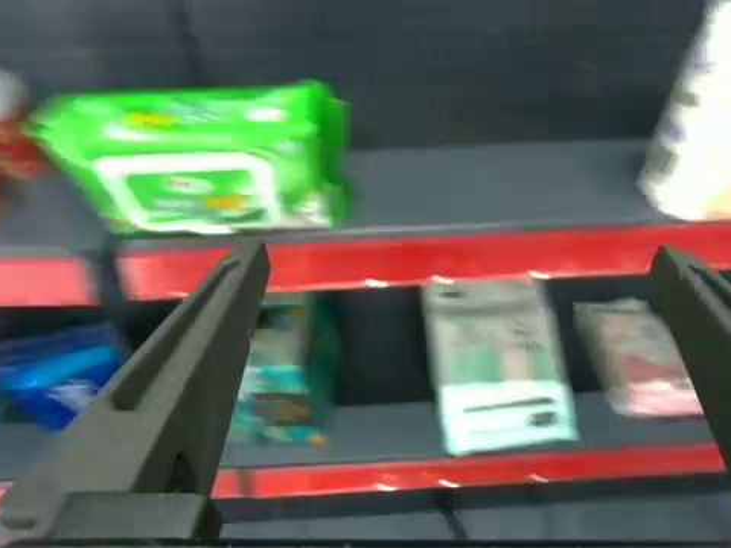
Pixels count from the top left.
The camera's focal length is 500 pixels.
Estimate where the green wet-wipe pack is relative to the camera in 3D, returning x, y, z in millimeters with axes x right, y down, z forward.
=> (-159, -81, 341)
